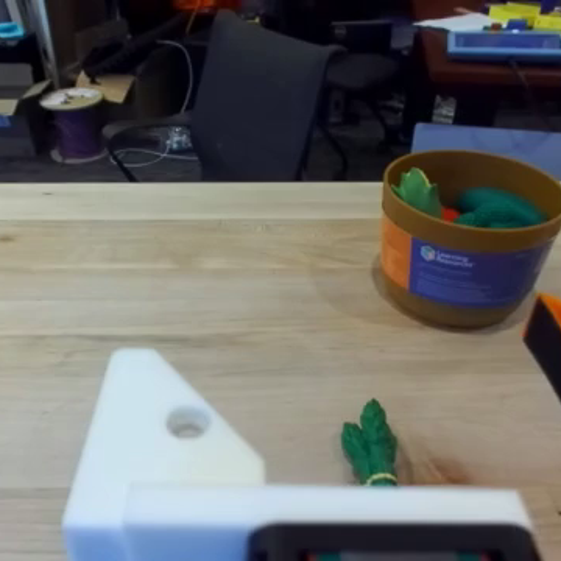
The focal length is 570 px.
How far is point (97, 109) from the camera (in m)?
2.883
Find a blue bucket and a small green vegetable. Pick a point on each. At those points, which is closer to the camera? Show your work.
Blue bucket: at (471, 248), depth ≈ 39.5 cm
Small green vegetable: at (370, 444), depth ≈ 33.3 cm
Depths: 33.3 < 39.5
Closer: small green vegetable
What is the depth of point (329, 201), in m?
0.624
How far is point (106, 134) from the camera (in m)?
1.531
